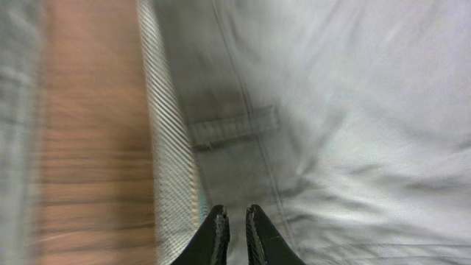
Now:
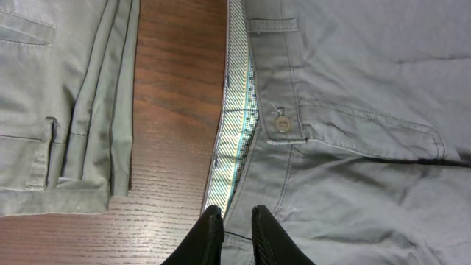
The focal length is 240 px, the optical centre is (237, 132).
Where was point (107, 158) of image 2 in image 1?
out of view
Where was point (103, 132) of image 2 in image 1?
out of view
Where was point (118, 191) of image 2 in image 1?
out of view
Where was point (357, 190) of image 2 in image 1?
out of view
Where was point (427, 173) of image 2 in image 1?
out of view
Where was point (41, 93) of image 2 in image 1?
out of view
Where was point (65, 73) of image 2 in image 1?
out of view
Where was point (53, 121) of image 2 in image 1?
out of view
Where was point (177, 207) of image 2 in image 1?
out of view
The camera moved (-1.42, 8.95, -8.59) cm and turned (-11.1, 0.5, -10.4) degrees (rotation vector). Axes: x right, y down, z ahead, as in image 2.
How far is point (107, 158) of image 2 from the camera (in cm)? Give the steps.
In image 1: out of view, so can't triangulate
Estimated depth ≈ 19.0 cm
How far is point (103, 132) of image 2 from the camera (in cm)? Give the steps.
In image 1: out of view, so can't triangulate
Estimated depth ≈ 18.9 cm
